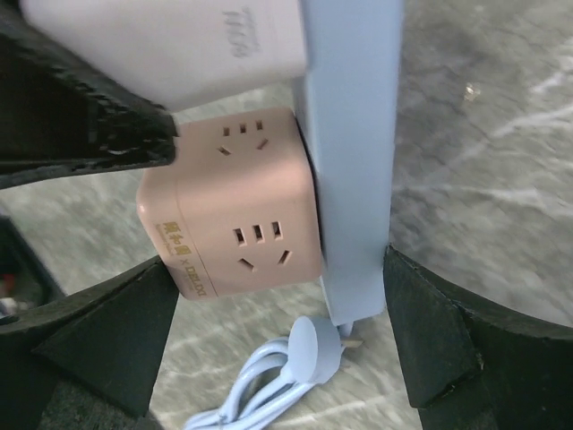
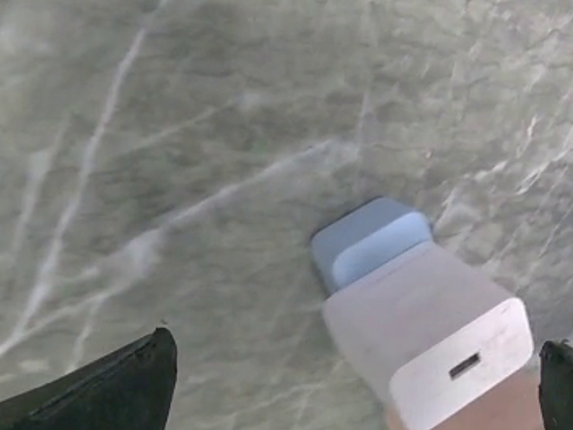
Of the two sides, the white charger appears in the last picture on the right.
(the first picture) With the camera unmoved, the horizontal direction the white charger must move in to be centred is right.
